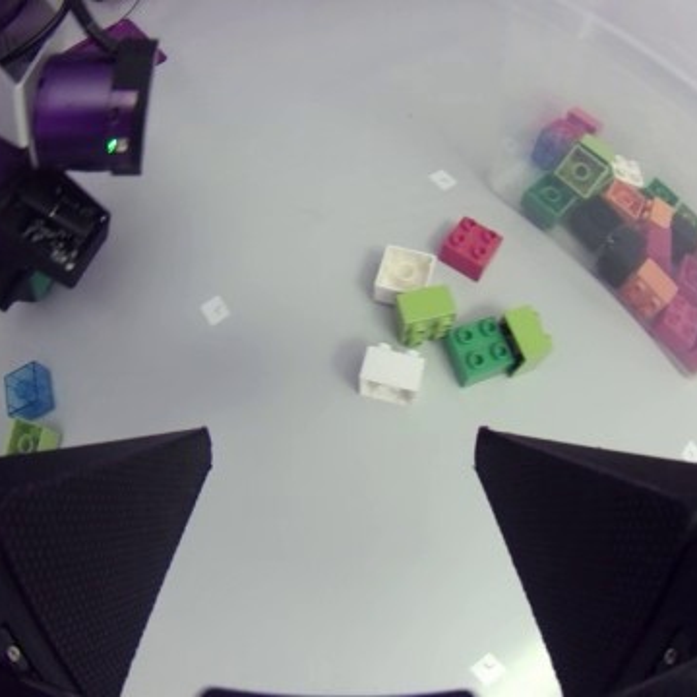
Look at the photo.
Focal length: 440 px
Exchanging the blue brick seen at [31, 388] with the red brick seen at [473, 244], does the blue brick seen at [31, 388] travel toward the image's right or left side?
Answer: right
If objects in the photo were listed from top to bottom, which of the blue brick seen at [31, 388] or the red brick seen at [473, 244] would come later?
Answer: the blue brick
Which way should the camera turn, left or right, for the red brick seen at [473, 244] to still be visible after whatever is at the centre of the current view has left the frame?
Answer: right
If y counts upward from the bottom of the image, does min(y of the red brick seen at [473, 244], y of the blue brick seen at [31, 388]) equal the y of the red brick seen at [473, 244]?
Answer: no
